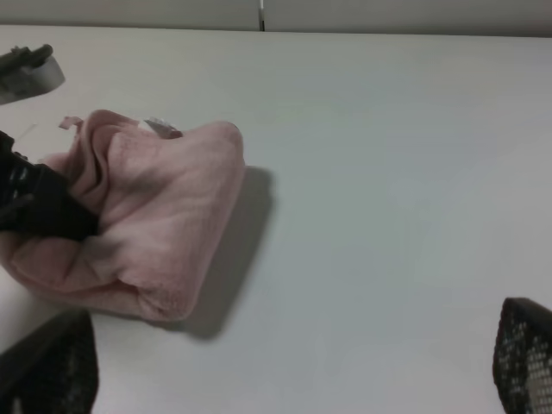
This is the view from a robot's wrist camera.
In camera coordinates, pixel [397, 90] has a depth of 0.588m.
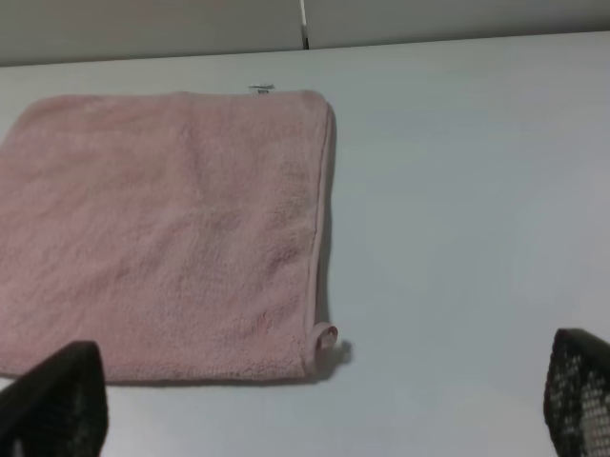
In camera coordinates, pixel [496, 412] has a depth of 0.373m.
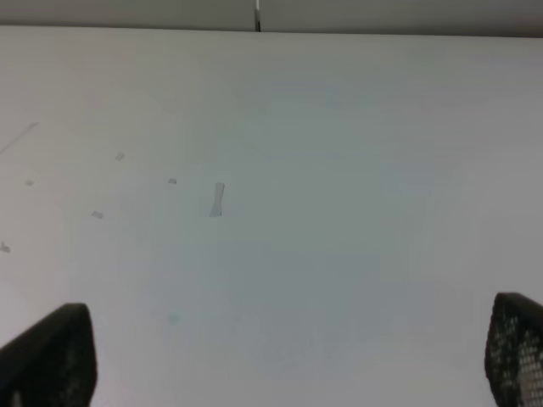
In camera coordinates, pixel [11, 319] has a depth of 0.408m.
